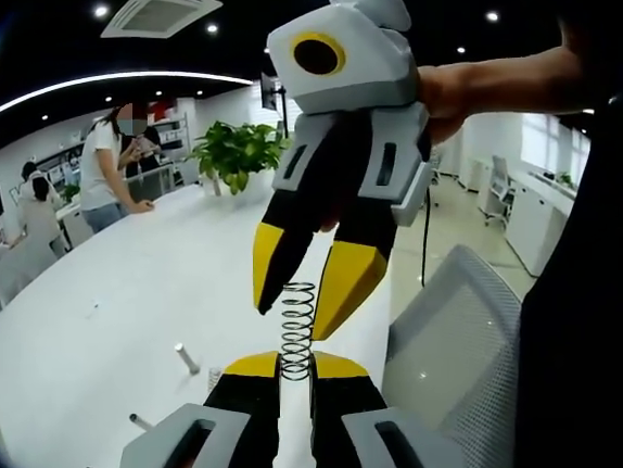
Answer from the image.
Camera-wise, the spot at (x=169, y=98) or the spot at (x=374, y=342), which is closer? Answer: The spot at (x=374, y=342)
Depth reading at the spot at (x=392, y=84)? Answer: 9.2 cm
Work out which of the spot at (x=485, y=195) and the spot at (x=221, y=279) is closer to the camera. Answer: The spot at (x=221, y=279)
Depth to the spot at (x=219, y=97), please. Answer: 544.8 cm
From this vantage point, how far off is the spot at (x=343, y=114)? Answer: 12.6 cm
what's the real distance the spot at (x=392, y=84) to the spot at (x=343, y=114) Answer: 4.0 cm
